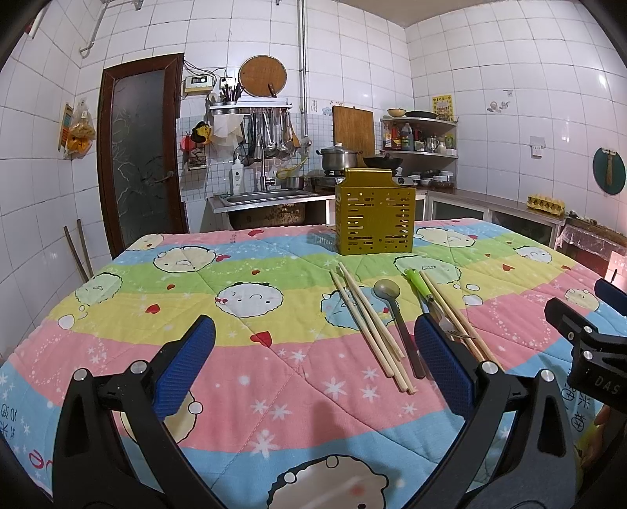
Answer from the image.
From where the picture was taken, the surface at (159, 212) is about 1.45 m away.
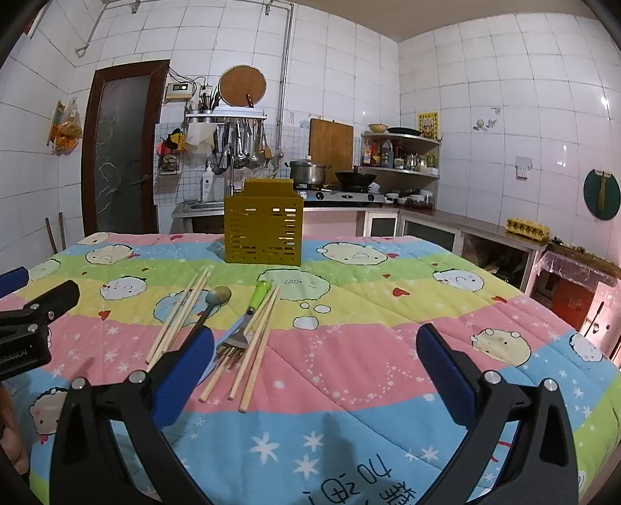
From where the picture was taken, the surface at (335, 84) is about 1.83 m away.
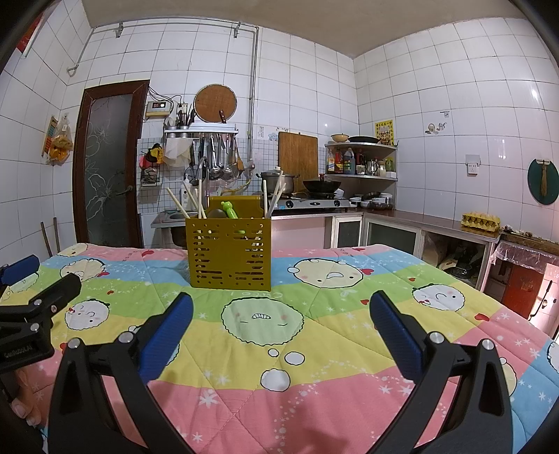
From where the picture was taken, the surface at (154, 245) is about 1.54 m away.
